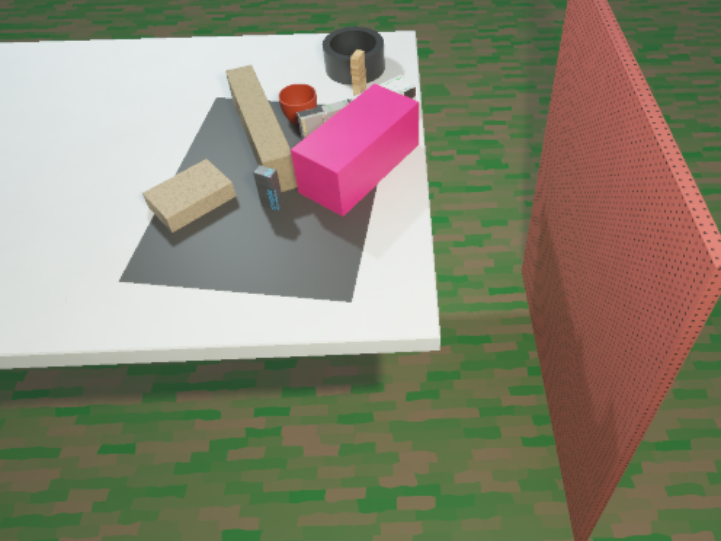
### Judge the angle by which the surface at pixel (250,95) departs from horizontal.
0°

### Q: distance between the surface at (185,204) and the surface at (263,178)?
11 centimeters

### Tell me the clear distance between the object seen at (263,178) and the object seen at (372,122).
3 centimeters

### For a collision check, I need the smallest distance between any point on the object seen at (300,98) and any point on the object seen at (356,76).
7 centimeters

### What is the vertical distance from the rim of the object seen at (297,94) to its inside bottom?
4 centimeters

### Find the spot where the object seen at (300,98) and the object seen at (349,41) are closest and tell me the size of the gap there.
8 centimeters

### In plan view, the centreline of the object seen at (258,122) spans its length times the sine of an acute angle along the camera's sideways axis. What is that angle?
15°

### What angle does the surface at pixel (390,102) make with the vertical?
90°

